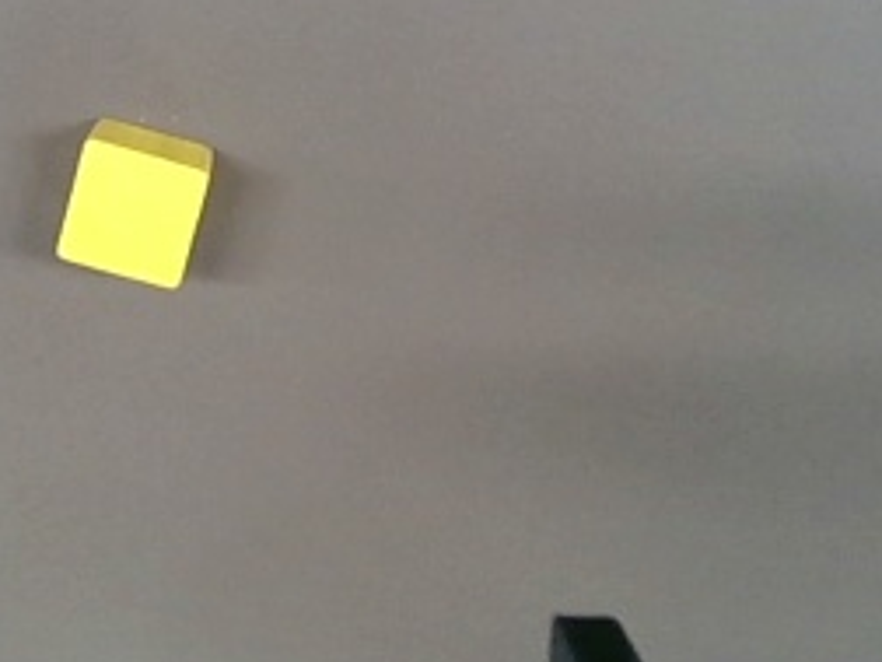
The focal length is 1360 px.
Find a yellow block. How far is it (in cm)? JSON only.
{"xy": [141, 183], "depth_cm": 51.8}
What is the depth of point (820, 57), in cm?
55.6
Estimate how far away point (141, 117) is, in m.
0.562
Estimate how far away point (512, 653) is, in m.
0.612
